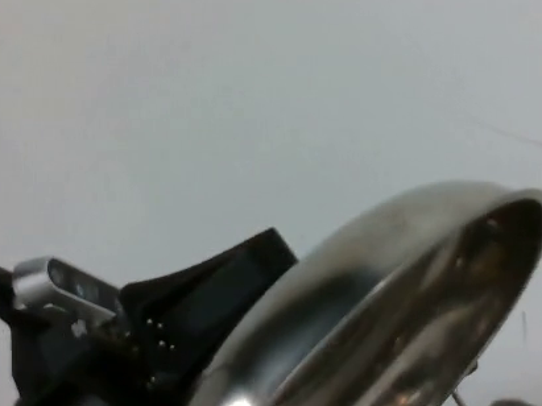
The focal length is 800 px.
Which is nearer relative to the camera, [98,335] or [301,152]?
[98,335]

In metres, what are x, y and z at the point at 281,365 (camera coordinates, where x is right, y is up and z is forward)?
(0.003, -0.045, 0.220)

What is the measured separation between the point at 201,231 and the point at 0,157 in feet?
0.644

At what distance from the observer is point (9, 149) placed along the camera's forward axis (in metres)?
0.714

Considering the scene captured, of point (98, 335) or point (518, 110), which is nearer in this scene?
point (98, 335)

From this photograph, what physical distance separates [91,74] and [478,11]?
0.309 meters

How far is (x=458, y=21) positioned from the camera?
51.8 cm

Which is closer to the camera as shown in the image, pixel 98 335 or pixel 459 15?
pixel 98 335

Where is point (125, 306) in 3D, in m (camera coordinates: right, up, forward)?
(-0.056, -0.040, 0.309)

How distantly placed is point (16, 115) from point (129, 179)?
113 mm

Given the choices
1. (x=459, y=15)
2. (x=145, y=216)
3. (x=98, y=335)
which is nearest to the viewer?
(x=98, y=335)

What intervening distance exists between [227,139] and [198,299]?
336 mm

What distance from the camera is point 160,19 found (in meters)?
0.609

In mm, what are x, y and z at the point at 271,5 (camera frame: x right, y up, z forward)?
(0, 138, 569)

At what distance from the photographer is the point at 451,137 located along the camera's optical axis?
564mm

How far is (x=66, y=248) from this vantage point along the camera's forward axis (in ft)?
2.435

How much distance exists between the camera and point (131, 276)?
73.1 centimetres

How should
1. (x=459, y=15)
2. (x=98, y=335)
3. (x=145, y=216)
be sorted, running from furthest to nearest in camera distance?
1. (x=145, y=216)
2. (x=459, y=15)
3. (x=98, y=335)

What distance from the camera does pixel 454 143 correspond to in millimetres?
565

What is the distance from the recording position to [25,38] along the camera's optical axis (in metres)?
0.659

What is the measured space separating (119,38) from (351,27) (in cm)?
18.9

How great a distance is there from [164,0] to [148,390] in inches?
14.59

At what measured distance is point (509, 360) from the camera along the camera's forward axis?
0.636 m
